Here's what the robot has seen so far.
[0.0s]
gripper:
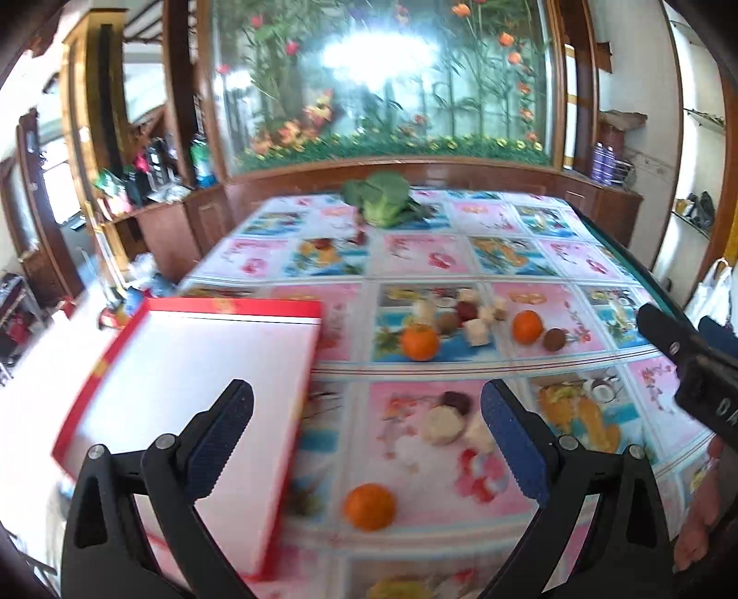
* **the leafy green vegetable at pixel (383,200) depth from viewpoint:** 47.4 centimetres
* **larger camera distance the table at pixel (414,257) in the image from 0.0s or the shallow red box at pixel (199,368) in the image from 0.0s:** The table
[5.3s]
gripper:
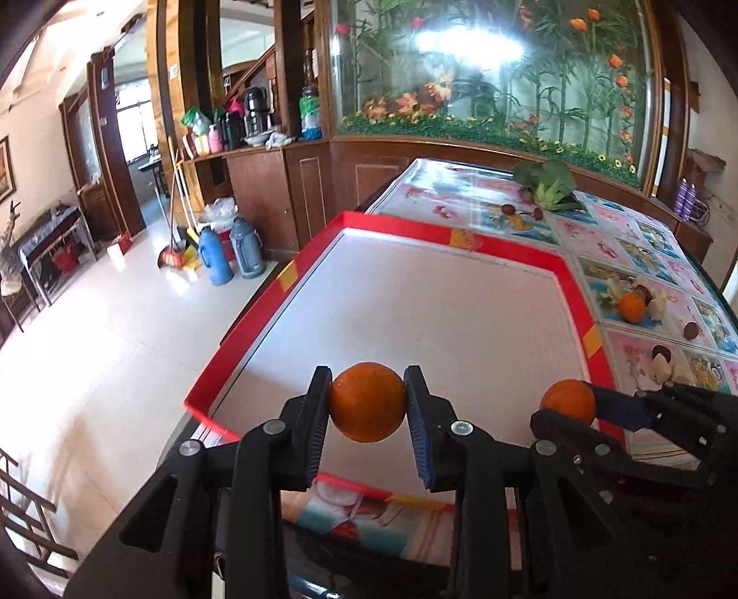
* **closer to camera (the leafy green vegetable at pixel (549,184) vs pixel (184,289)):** The leafy green vegetable at pixel (549,184)
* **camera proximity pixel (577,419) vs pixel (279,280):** Pixel (577,419)
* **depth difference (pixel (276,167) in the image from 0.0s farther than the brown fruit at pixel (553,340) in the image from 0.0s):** 103.7 centimetres
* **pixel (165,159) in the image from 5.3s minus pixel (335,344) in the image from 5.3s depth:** 129.4 centimetres
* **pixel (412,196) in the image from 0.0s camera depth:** 60.4 centimetres
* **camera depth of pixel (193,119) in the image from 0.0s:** 114.1 centimetres
